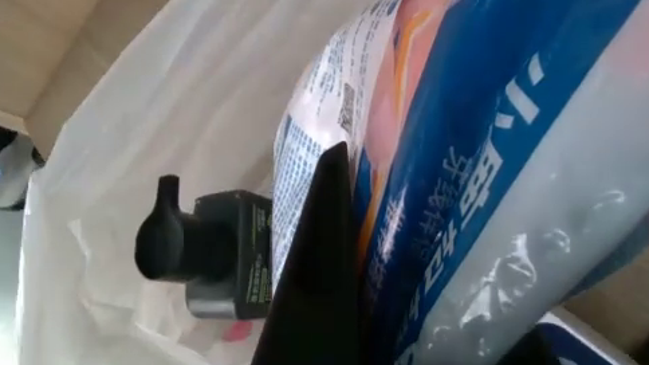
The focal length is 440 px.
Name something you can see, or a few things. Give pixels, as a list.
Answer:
- packet [535,176]
- bag [482,161]

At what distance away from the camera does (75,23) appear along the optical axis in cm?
53.4

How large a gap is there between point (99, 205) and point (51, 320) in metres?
0.072

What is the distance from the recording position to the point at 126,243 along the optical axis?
30.9cm

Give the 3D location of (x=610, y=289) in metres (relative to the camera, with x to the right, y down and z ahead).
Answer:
(0.144, 0.054, 0.215)

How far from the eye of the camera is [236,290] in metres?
0.203

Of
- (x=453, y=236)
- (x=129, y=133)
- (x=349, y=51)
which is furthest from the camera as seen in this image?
(x=129, y=133)

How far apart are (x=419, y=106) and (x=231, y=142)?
252 mm

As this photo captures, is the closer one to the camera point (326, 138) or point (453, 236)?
point (453, 236)

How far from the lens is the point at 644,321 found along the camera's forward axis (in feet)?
0.670

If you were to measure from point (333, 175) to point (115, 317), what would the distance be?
25.7 cm

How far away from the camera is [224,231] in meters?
0.203

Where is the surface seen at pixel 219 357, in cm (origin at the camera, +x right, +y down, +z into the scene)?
(-6.9, 11.4, 28.5)

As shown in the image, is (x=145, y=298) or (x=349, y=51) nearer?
(x=349, y=51)

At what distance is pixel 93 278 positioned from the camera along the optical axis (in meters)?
0.293

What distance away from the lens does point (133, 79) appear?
0.743 feet

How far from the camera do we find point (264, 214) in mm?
221

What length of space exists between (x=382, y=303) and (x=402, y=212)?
0.017 meters
